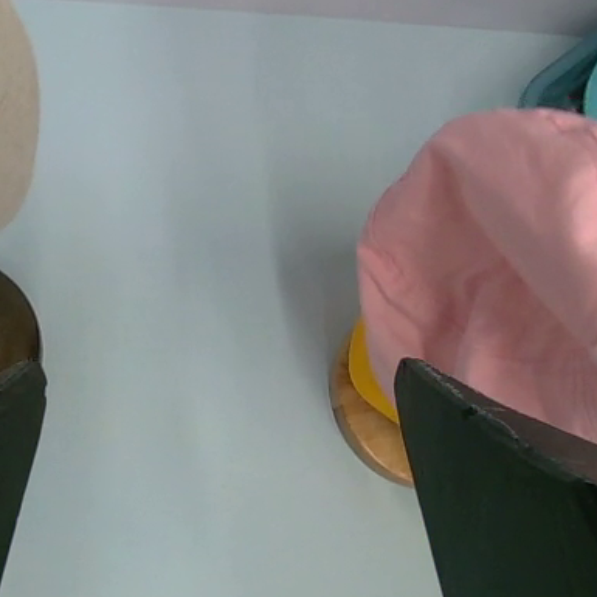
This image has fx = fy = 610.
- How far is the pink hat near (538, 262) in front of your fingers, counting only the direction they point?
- Approx. 112 mm.
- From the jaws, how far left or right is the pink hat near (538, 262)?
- 149 mm to the right.
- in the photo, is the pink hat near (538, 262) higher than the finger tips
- Yes.
